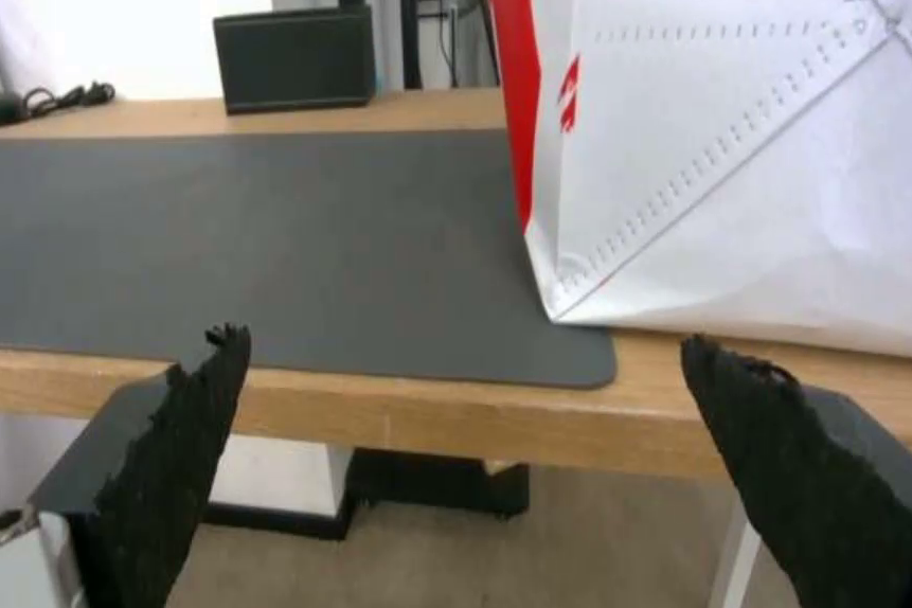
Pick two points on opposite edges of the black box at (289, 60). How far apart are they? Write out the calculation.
Real span ≈ 20.9 cm
Endpoints: (221, 66), (373, 54)
Span in the image = √((373 - 221)² + (66 - 54)²) = 152 px
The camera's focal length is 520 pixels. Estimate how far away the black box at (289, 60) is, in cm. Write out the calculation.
Depth = focal length × real span / span in the image = 520 × 20.9 / 152 = 71.5 cm
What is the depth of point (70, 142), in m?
0.62
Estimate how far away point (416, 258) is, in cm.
31.7
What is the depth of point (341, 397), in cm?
22.4
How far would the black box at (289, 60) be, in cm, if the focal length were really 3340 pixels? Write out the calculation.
Depth = focal length × real span / span in the image = 3340 × 20.9 / 152 = 459.2 cm
